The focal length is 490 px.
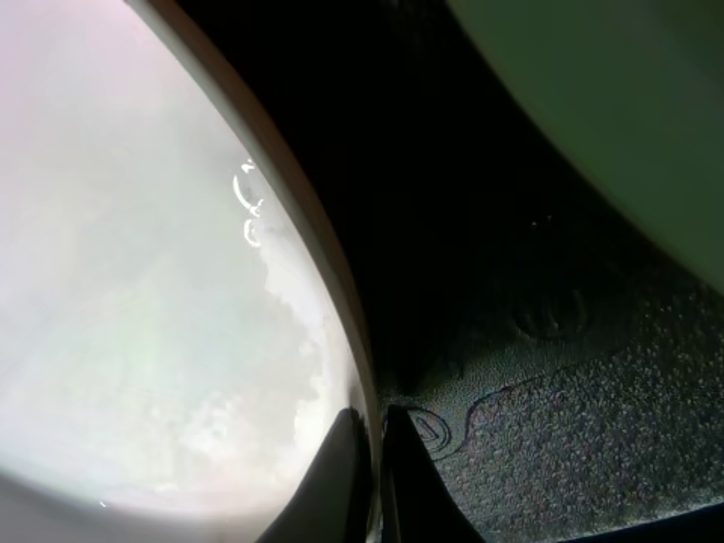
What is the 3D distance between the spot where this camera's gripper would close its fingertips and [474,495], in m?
0.033

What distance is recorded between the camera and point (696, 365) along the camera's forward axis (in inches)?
3.16

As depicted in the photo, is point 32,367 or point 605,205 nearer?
point 605,205

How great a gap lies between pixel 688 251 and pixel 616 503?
60 millimetres

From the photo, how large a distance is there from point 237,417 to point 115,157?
5.9 centimetres

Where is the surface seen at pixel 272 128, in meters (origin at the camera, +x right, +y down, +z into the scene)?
(-0.013, -0.021, 0.071)

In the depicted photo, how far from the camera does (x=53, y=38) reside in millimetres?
72

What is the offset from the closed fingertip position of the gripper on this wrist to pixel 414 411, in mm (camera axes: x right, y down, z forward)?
(9, -7, 1)

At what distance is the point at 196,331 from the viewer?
9.7 cm

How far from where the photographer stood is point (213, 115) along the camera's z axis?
7.1 centimetres

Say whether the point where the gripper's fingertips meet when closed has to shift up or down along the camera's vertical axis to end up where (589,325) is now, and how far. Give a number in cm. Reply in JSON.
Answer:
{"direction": "up", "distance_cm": 2.6}

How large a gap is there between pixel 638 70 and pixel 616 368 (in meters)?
0.048

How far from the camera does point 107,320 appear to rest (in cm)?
10.3

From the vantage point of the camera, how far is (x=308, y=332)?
8.9 cm

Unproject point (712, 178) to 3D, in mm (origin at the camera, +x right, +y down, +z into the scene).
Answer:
(47, -12, 64)

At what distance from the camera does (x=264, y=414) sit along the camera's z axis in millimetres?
104

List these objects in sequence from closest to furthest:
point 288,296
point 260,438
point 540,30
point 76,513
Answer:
point 540,30, point 288,296, point 260,438, point 76,513

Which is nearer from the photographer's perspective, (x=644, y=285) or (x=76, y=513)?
(x=644, y=285)

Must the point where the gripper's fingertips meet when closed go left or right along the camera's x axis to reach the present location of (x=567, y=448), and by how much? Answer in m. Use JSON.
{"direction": "right", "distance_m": 0.040}

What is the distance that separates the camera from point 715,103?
0.060 m

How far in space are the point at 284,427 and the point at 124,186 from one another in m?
0.058

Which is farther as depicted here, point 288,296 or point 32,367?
point 32,367

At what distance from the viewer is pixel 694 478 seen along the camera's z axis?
0.092 meters

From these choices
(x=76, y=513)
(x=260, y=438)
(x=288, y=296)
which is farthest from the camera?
(x=76, y=513)

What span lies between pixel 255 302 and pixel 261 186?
0.023 metres

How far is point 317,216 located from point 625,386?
6.1 cm

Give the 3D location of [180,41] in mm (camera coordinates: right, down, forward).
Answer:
(-25, -32, 67)
